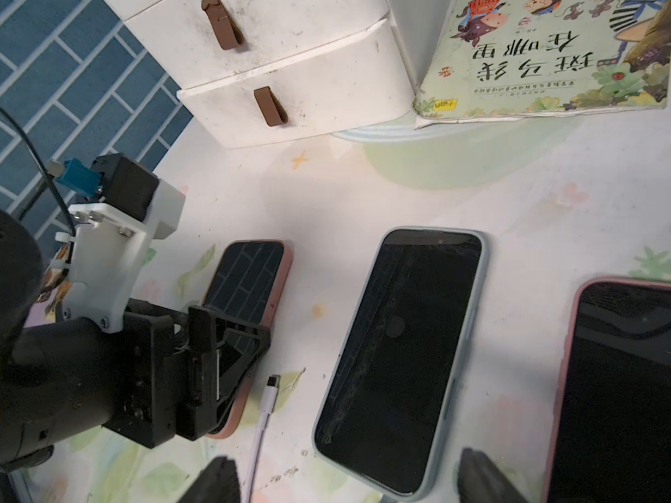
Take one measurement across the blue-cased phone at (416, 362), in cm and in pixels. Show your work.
Physical size ≈ 7.3 cm
Edge pixels: (344, 344), (459, 373)
Apparent size = √((459 - 344)² + (373 - 344)²) = 119 px
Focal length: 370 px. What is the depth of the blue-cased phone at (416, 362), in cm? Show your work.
Depth = focal length × physical size / apparent size = 370 × 7.3 / 119 = 22.7 cm
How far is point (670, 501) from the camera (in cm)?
14.1
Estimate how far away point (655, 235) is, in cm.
19.6
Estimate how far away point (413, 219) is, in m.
0.28
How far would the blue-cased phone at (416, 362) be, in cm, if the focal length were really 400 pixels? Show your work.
Depth = focal length × physical size / apparent size = 400 × 7.3 / 119 = 24.5 cm
